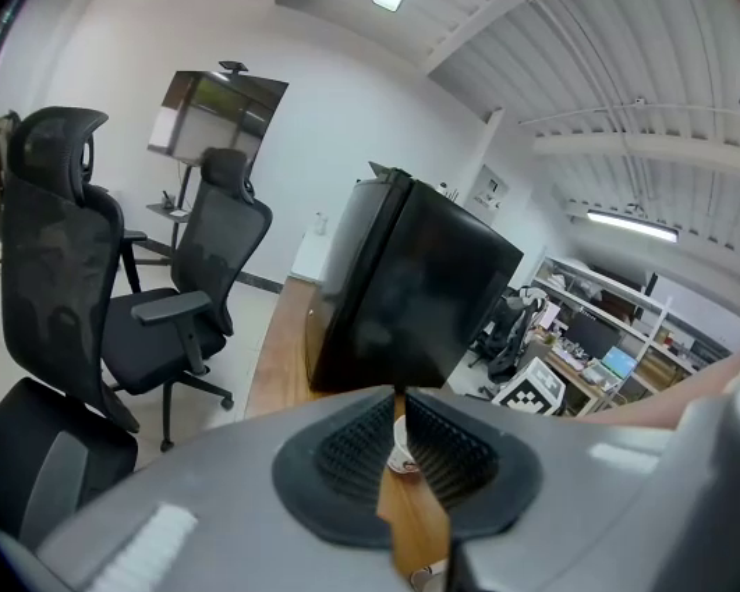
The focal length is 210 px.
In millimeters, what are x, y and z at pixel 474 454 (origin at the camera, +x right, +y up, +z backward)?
(35, -57, -59)

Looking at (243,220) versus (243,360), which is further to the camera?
(243,360)

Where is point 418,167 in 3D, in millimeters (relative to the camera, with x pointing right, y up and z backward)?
(467, 1301, -1883)

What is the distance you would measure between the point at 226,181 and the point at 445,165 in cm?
204.7

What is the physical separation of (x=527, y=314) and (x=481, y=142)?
191.7 cm

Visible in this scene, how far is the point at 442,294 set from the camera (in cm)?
41.7

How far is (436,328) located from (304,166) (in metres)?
1.903

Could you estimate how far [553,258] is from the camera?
2.647 m

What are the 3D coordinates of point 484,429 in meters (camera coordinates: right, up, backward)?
(0.039, -0.049, -0.062)

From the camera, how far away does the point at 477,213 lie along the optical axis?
2026mm

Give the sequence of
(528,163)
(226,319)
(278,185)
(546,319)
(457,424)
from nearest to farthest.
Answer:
(457,424), (226,319), (278,185), (528,163), (546,319)

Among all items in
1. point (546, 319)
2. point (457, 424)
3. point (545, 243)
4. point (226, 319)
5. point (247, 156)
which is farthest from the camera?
point (545, 243)

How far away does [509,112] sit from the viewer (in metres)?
1.560

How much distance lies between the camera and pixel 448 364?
0.534 m

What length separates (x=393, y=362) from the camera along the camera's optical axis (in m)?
0.476

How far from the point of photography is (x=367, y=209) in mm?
368

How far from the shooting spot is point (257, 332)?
5.245 ft

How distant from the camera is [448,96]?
5.221 feet

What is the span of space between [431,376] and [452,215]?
0.418 meters

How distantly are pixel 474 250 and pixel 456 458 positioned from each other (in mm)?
394

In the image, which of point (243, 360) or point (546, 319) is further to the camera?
point (546, 319)

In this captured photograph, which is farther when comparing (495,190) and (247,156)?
(495,190)

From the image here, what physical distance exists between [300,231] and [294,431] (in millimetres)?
2092
